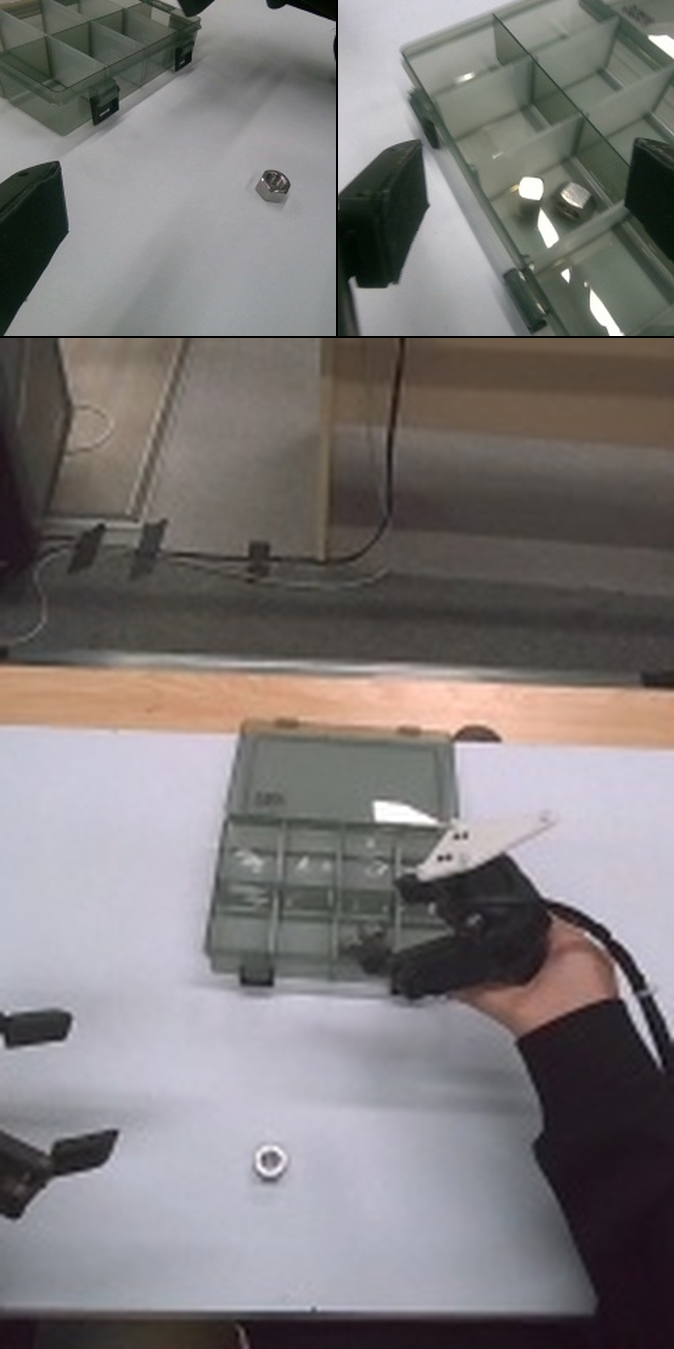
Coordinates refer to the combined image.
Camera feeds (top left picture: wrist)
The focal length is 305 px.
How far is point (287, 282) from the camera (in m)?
0.181
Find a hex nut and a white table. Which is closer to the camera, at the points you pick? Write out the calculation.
Hex nut: pixel (273, 185), depth ≈ 21.4 cm
White table: pixel (180, 279), depth ≈ 17.0 cm
Depths: 17.0 < 21.4
Closer to the camera: white table
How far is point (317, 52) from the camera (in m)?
0.412
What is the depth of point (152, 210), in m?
0.198
